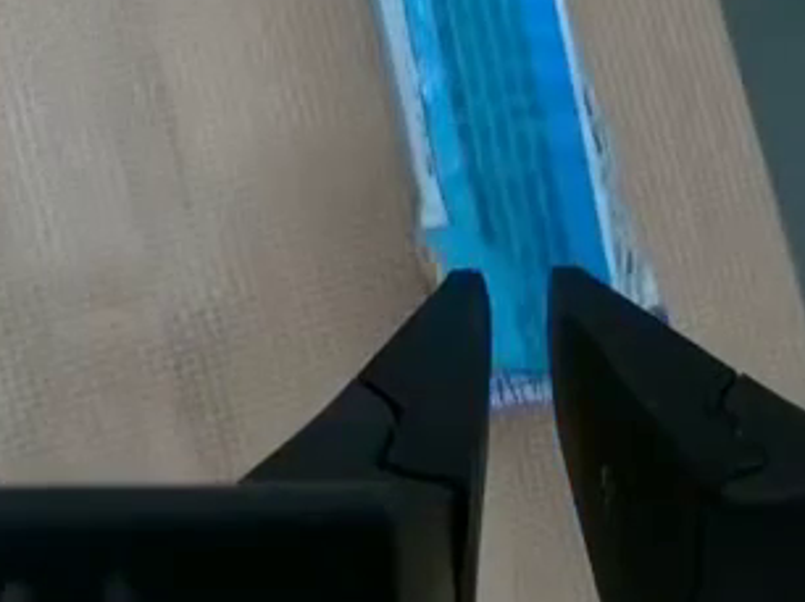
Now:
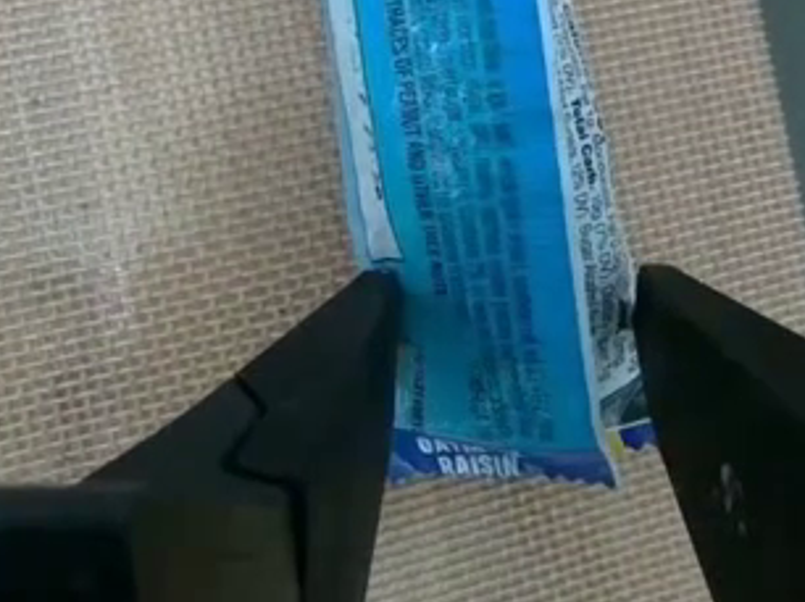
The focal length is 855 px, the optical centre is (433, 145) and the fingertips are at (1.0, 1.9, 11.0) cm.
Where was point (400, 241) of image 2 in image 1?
[449, 209]
